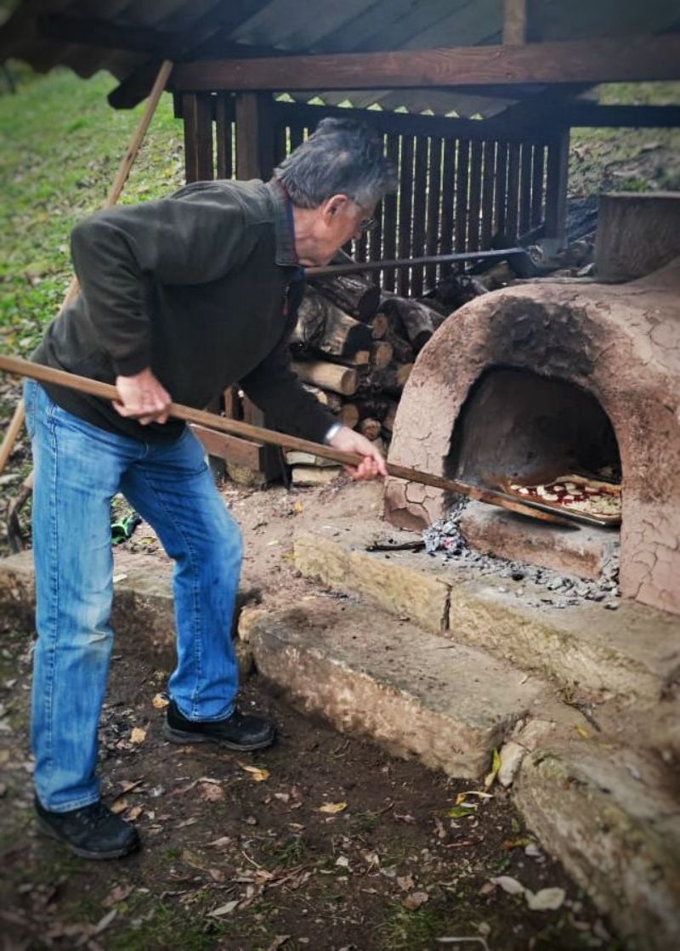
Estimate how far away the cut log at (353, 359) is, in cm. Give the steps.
Endpoints: (336, 358), (370, 351)
Actual span ≈ 20.2 cm
Span in the image = sqrt((370 - 336)^2 + (358 - 351)^2) = 35 px
Focal length ≈ 880 px
Depth = focal length * actual span / span in the image = 880 * 20.2 / 35 = 507.9 cm
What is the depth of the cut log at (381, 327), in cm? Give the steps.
Endpoints: (379, 311), (379, 340)
Actual span ≈ 17.2 cm
Span in the image = 340 - 311 = 29 px
Depth = focal length * actual span / span in the image = 880 * 17.2 / 29 = 521.9 cm
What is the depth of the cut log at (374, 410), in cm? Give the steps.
Endpoints: (343, 409), (396, 409)
Actual span ≈ 32.4 cm
Span in the image = 396 - 343 = 53 px
Depth = focal length * actual span / span in the image = 880 * 32.4 / 53 = 538.0 cm
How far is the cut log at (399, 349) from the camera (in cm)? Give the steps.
Endpoints: (393, 333), (407, 362)
Actual span ≈ 19.9 cm
Span in the image = sqrt((407 - 393)^2 + (362 - 333)^2) = 32 px
Depth = focal length * actual span / span in the image = 880 * 19.9 / 32 = 547.2 cm
